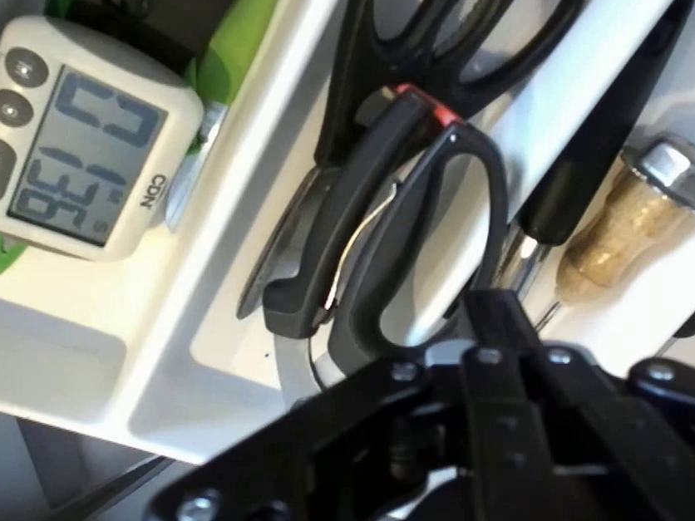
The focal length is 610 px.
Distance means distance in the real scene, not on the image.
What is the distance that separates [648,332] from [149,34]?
230 millimetres

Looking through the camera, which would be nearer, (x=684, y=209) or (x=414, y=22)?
(x=414, y=22)

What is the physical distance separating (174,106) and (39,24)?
1.73 inches

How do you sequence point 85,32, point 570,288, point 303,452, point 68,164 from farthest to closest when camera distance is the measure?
1. point 570,288
2. point 68,164
3. point 85,32
4. point 303,452

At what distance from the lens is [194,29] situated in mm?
209

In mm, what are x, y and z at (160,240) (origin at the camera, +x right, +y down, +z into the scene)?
(-79, -8, 262)

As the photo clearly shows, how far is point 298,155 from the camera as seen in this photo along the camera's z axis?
24.7 centimetres

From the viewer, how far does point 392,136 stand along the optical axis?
0.21m

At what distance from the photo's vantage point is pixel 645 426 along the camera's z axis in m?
0.10

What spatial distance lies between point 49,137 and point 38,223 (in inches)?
1.42

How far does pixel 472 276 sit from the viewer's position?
0.775ft

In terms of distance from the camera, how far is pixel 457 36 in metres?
0.21

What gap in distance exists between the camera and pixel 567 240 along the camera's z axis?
0.853ft

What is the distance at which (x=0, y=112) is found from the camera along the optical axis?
0.649 feet

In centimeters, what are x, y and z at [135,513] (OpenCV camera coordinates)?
(-11.3, 13.5, 33.0)

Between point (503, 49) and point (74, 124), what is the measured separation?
0.502 ft

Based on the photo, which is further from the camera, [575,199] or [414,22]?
[575,199]

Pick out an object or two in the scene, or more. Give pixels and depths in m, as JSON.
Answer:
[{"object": "timer", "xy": [79, 139], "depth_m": 0.210}]
